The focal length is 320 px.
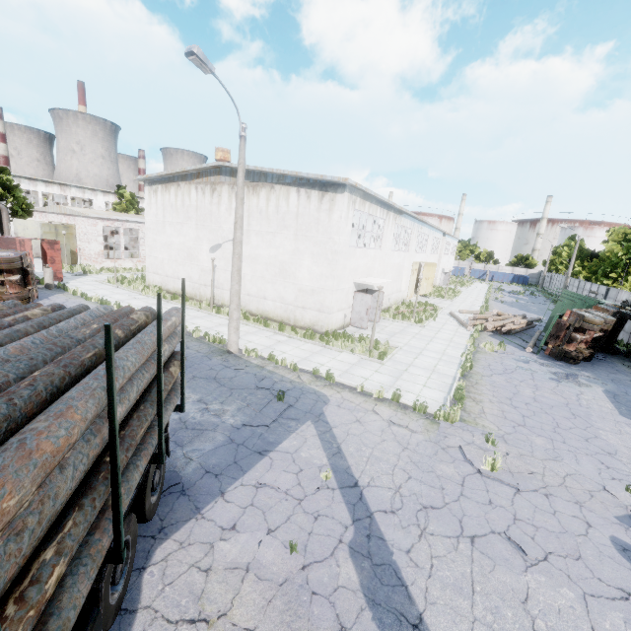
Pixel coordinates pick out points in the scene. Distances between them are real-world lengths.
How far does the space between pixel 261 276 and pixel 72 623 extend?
17.4 metres

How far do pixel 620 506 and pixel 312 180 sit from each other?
16.4m

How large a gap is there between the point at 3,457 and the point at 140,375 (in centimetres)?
208

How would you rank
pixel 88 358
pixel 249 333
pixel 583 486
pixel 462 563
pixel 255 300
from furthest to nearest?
1. pixel 255 300
2. pixel 249 333
3. pixel 583 486
4. pixel 462 563
5. pixel 88 358

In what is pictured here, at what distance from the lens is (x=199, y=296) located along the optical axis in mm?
22203

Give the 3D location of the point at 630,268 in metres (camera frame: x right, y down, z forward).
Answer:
(32.51, -4.83, 32.56)

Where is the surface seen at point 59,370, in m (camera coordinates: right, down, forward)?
(-2.56, 0.55, 3.15)

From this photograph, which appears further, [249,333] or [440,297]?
[440,297]

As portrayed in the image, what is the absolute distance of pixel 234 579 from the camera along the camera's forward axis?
481cm

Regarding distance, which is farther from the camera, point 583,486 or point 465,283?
point 465,283

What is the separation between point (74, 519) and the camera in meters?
2.59

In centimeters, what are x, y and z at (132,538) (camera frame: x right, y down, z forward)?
(-266, 325, 459)

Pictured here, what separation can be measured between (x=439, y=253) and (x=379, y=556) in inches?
1827

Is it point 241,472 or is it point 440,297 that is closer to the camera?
point 241,472

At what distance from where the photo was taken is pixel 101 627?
311cm

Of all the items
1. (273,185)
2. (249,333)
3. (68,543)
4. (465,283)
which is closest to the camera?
(68,543)

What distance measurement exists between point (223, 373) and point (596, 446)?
12236 millimetres

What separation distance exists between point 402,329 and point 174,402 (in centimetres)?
1726

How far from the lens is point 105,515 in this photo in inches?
129

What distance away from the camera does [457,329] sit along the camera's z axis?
73.7 ft

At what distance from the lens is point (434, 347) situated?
17641 millimetres

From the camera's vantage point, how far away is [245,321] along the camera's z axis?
18641 mm

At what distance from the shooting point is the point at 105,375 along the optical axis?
10.0 feet
